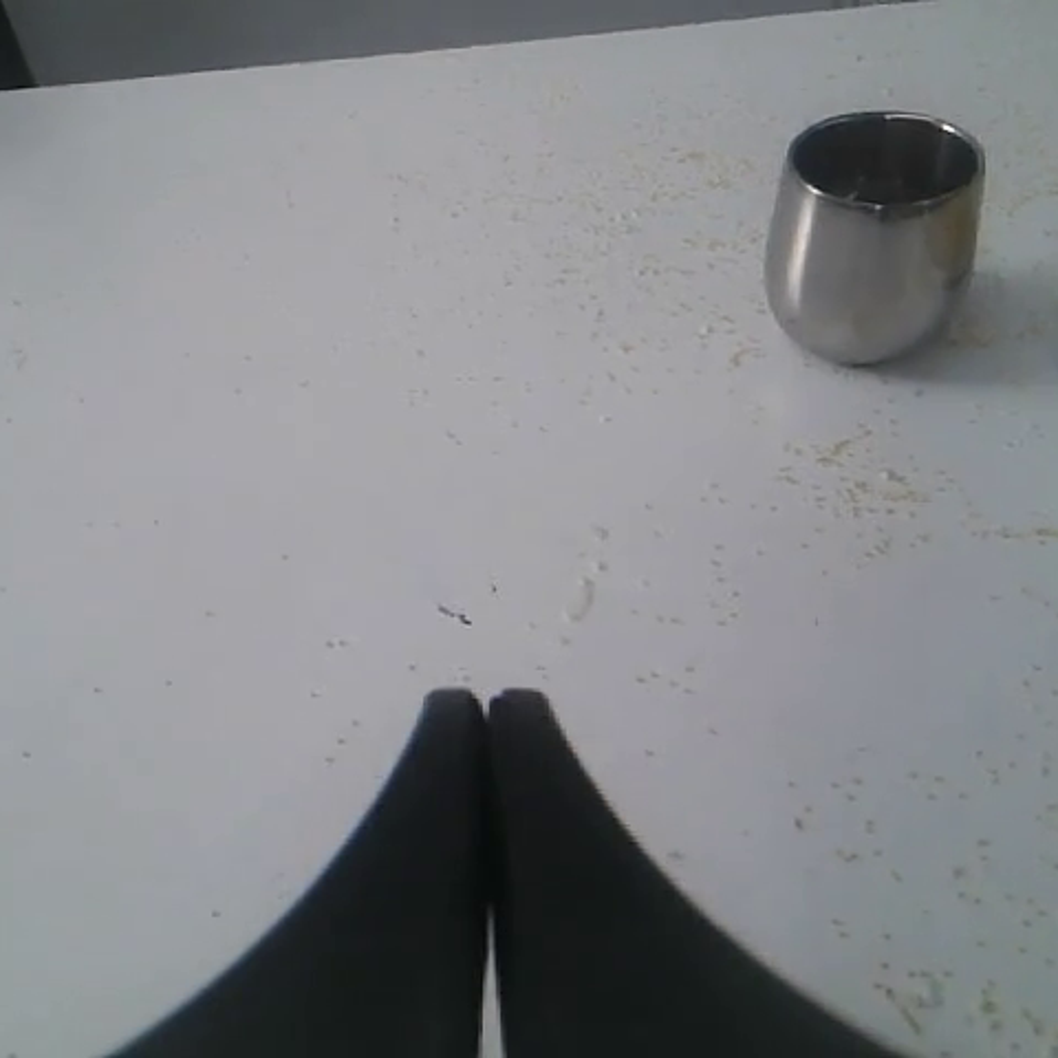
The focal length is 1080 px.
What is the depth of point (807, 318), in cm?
41.4
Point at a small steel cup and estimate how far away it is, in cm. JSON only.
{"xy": [871, 243], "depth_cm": 38.1}
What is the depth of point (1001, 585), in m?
0.346
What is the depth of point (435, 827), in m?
0.086
